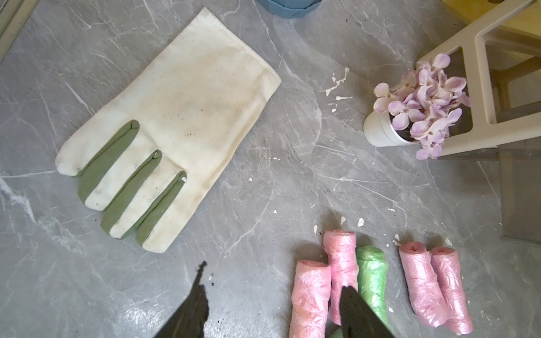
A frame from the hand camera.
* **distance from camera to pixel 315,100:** 321 mm
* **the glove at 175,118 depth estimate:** 253 mm
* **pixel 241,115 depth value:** 276 mm
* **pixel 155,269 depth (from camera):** 238 mm
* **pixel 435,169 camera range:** 365 mm
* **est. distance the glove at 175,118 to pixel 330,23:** 271 mm
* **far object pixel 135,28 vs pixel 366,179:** Pixel 366,179
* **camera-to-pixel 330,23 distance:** 346 mm
